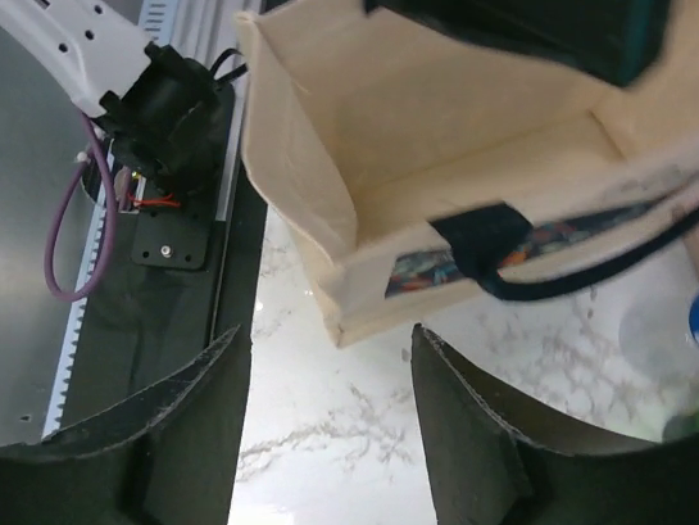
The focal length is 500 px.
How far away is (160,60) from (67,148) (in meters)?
0.21

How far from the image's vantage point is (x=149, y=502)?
65 mm

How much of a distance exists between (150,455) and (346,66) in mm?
274

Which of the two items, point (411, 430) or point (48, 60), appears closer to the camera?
point (48, 60)

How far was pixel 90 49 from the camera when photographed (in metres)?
0.32

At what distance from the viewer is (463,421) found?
8.7 cm

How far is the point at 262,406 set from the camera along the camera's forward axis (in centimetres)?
43.1

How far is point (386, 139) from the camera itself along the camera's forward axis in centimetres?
41.6

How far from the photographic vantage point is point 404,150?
44.2cm

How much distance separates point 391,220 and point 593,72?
34.3cm

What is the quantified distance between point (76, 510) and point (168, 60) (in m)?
0.36

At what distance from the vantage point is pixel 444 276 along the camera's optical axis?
0.41 m

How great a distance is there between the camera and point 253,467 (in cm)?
41.7

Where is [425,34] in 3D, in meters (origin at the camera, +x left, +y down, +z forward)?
(-0.047, -0.142, 0.315)

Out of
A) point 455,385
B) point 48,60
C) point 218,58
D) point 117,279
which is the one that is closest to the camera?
point 455,385

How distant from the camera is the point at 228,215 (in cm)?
48.3

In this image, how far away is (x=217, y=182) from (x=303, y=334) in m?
0.17

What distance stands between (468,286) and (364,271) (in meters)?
0.24

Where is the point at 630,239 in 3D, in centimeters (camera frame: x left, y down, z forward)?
(-26.5, -2.2, 47.6)

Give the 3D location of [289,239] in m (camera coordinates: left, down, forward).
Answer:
(0.057, -0.022, 0.475)

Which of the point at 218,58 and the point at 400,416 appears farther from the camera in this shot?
the point at 218,58

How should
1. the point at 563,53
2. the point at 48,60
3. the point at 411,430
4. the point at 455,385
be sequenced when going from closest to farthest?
the point at 455,385
the point at 563,53
the point at 48,60
the point at 411,430

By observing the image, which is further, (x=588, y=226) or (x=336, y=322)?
(x=336, y=322)
